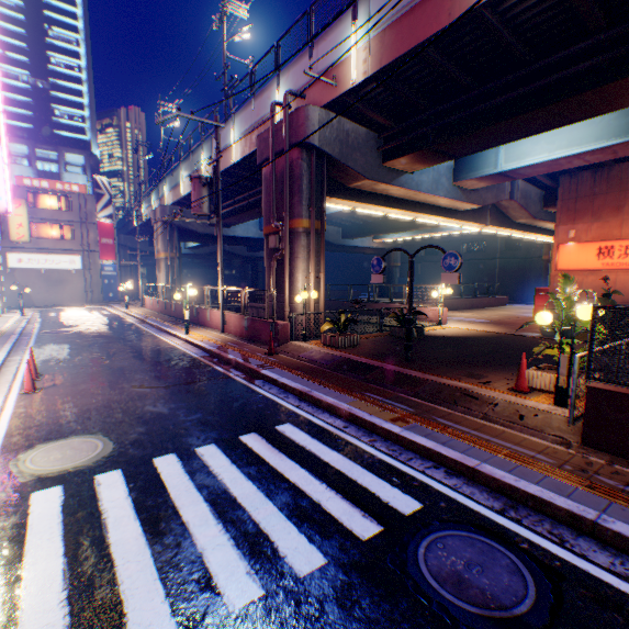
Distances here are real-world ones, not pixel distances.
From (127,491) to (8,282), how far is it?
1617 inches

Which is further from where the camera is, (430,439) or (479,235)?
(479,235)

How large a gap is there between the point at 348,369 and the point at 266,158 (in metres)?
10.9

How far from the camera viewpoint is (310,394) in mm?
8113

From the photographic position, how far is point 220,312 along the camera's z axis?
1785cm

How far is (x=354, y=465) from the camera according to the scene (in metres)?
5.34

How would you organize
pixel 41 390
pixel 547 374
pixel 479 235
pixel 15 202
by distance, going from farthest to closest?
pixel 479 235, pixel 15 202, pixel 41 390, pixel 547 374

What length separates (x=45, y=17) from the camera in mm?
55972

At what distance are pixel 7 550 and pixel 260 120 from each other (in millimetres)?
18794

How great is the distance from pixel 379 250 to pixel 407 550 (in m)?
48.2

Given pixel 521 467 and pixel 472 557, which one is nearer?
pixel 472 557

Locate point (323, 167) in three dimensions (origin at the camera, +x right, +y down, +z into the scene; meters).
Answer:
(0.34, -5.99, 14.58)

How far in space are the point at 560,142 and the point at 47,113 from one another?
72230mm

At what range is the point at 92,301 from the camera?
3835 cm

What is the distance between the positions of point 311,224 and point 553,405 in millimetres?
10481

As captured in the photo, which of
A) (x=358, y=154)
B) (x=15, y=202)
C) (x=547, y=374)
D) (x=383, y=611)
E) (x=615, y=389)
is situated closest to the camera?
(x=383, y=611)

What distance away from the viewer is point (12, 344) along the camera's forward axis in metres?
14.0

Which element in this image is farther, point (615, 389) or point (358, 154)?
point (358, 154)

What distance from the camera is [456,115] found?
12874 millimetres

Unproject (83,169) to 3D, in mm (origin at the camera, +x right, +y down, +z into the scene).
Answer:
(-39647, -24810, 60235)

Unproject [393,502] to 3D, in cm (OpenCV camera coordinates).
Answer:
(101, 242, 447)

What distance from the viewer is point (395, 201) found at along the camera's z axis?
19.0 metres

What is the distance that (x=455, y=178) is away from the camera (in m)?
19.2
